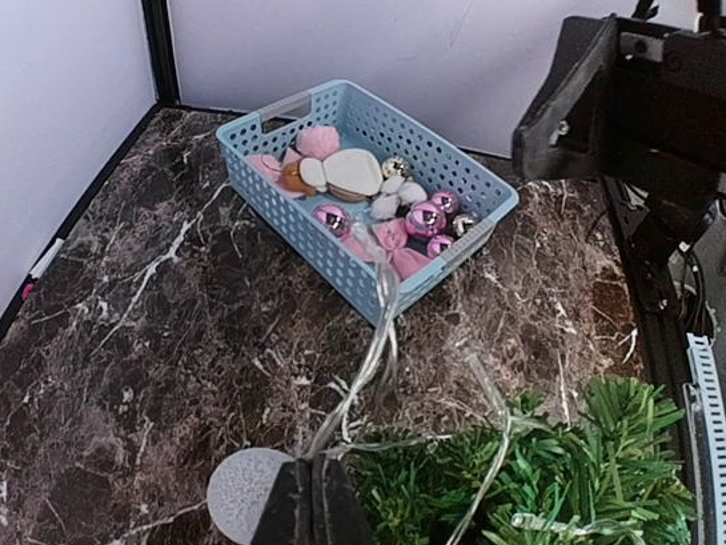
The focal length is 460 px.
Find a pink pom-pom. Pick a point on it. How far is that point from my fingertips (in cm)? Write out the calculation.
Where the fingertips would meet: at (313, 478), depth: about 9.2 cm
Pink pom-pom: at (317, 141), depth: about 57.7 cm
Forward = object depth - fingertip depth = 57.7 - 9.2 = 48.5 cm
Right of the fingertips: about 1.7 cm
Down from the fingertips: about -17.5 cm
Straight-line distance = sqrt(forward^2 + right^2 + down^2) = sqrt(48.5^2 + 1.7^2 + (-17.5)^2) = 51.6 cm
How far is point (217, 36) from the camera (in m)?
0.676
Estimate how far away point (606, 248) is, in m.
0.517
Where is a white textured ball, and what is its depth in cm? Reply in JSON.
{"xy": [243, 477], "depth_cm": 19.0}
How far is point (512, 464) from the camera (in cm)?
11.5
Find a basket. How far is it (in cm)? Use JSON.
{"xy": [368, 121], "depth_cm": 60.0}
